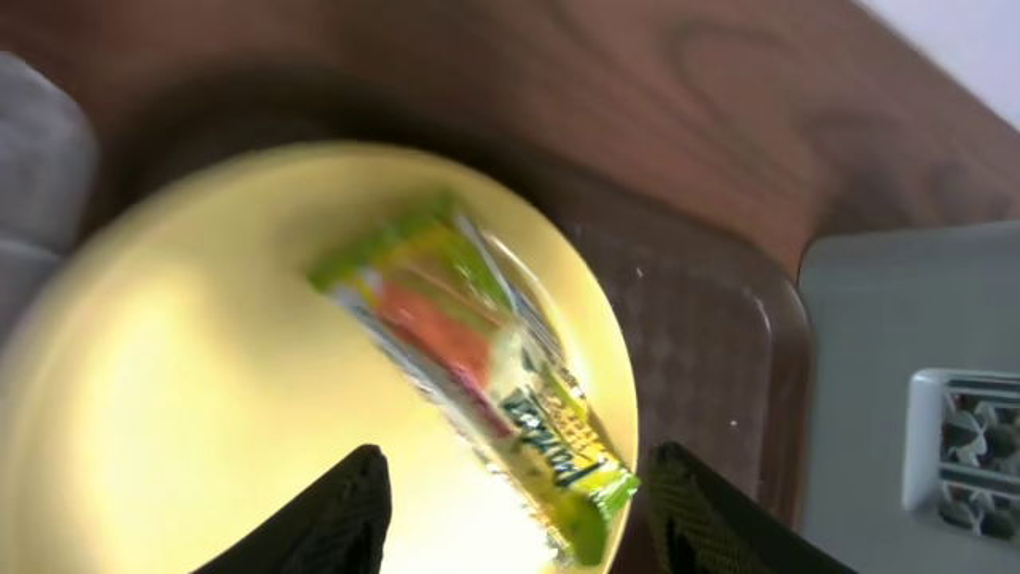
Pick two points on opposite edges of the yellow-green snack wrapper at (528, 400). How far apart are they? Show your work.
Actual size ≈ 12.8 cm
Endpoints: (377, 229), (622, 506)
Size in pixels = √((622 − 377)² + (506 − 229)²) = 370 px
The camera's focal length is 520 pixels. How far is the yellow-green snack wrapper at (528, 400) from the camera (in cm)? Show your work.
Distance = focal length × actual size / size in pixels = 520 × 12.8 / 370 = 18.0 cm
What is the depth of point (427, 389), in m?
0.170
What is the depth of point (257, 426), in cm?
15.4
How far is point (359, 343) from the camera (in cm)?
16.8
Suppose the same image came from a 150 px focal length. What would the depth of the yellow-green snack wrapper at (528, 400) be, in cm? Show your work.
Distance = focal length × actual size / size in pixels = 150 × 12.8 / 370 = 5.2 cm
